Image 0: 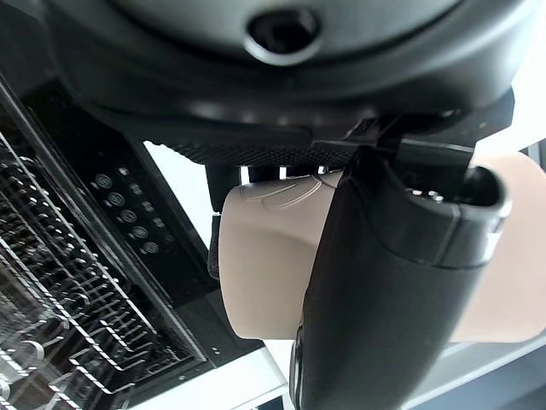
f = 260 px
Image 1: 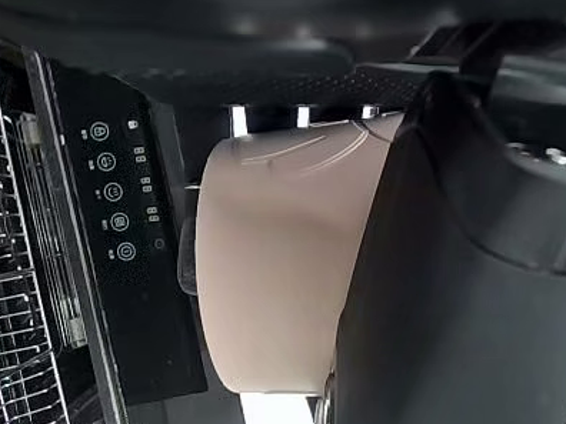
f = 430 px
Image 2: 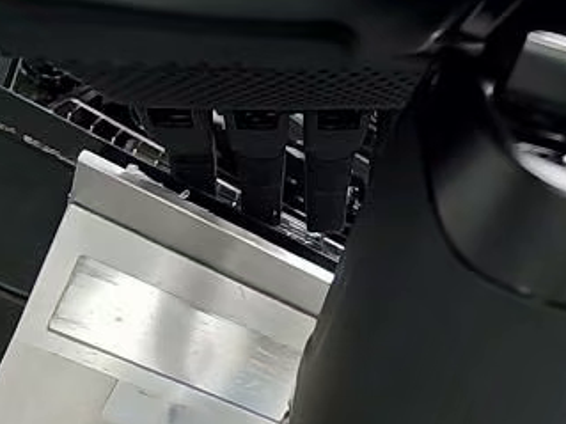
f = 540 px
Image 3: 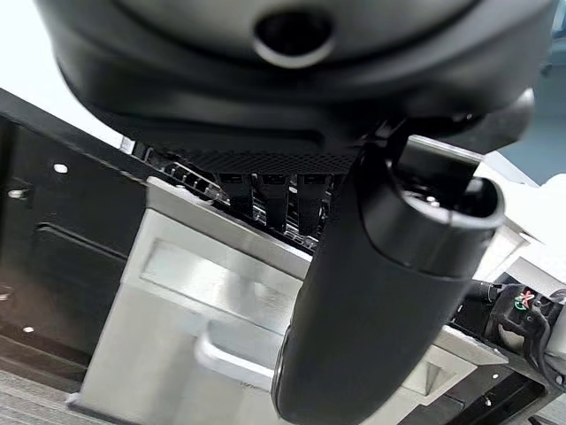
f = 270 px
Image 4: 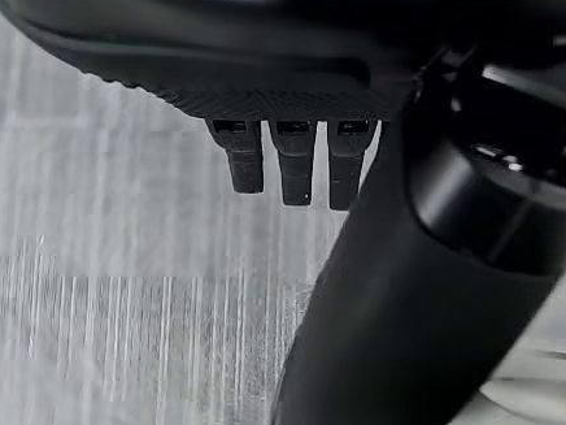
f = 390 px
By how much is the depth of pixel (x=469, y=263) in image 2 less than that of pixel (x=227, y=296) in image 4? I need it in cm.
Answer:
51.7
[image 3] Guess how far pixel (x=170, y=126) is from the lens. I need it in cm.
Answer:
6.4
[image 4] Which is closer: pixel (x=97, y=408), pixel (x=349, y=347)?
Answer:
pixel (x=349, y=347)
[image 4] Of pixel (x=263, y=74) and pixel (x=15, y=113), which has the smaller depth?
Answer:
pixel (x=263, y=74)
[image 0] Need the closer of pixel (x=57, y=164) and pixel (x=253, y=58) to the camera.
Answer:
pixel (x=253, y=58)
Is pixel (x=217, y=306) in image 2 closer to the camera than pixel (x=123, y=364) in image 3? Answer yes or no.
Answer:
yes
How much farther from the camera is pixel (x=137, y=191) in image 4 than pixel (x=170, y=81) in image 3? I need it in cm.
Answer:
55.3
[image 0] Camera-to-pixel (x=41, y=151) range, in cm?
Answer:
33.1
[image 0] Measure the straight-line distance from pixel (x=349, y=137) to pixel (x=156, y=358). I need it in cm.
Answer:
53.7
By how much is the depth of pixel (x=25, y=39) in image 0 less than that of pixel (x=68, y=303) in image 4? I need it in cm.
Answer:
32.5
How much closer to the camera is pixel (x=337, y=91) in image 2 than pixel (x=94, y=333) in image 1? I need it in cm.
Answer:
31.2
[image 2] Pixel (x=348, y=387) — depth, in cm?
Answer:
9.2
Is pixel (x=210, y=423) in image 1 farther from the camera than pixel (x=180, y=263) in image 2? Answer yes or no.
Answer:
yes
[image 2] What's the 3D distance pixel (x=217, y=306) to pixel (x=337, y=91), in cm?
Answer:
12.2
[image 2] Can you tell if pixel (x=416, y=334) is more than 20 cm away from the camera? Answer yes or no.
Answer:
no
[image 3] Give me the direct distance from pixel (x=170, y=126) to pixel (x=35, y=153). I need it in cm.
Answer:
18.7
